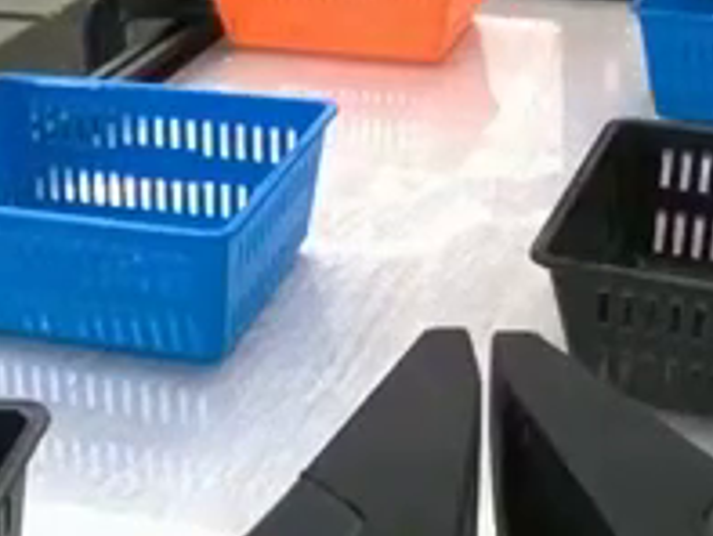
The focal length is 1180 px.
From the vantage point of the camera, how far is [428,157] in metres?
0.630

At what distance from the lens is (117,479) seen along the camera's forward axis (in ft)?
1.377

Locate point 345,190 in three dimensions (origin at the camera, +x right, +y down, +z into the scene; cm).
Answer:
(-0.5, -4.1, 60.1)

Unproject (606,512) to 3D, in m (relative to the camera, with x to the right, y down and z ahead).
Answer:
(0.015, 0.014, 0.071)

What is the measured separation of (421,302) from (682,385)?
12.2 cm

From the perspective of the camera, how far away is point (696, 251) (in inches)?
20.90

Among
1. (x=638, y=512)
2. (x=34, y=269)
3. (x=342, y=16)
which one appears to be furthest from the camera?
(x=342, y=16)

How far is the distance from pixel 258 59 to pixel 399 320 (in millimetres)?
318

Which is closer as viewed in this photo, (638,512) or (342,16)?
(638,512)

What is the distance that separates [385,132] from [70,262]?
244 millimetres

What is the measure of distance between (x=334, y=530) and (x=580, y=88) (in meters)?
0.659

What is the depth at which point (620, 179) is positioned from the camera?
51.6cm

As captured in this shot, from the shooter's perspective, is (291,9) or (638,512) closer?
(638,512)

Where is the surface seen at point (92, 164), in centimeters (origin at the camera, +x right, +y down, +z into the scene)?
(-13.2, -5.2, 58.8)

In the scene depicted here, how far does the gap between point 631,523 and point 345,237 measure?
0.492 m

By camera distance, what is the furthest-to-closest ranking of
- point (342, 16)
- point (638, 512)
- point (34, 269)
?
point (342, 16) > point (34, 269) > point (638, 512)

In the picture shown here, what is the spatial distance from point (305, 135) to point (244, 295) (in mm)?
76

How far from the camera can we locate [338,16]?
2.409 ft

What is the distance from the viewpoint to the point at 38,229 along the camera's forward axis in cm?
46.1

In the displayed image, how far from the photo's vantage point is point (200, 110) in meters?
0.558

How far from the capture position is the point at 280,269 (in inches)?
20.41

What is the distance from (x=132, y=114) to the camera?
57.1cm

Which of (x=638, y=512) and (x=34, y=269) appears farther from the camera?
(x=34, y=269)
